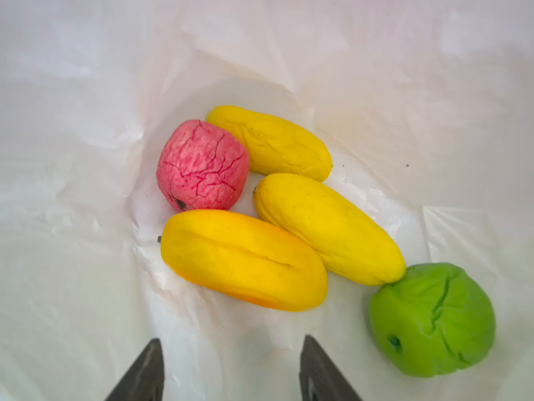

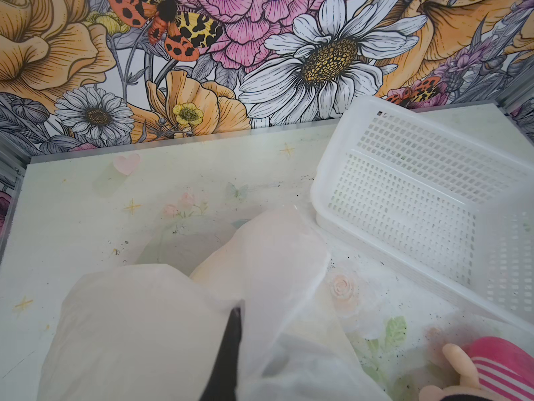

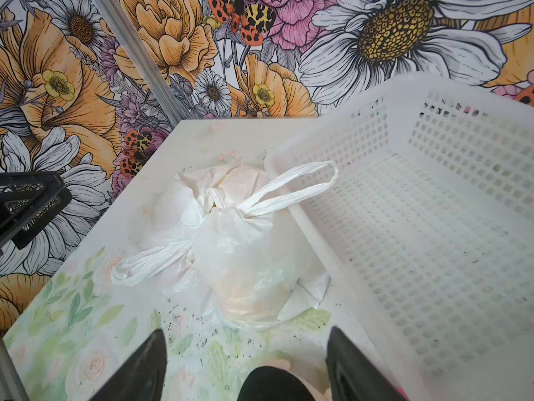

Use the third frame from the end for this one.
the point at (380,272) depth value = 208 mm
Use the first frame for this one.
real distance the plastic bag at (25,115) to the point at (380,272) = 310 mm
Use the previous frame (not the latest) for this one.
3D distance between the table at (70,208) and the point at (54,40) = 251 mm
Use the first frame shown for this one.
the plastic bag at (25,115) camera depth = 199 mm
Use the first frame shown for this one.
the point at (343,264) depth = 205 mm
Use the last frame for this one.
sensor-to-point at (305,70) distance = 509 mm
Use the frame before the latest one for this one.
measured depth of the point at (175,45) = 331 mm
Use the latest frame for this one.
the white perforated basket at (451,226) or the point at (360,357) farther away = The white perforated basket at (451,226)
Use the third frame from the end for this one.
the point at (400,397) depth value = 221 mm
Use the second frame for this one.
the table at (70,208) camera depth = 375 mm
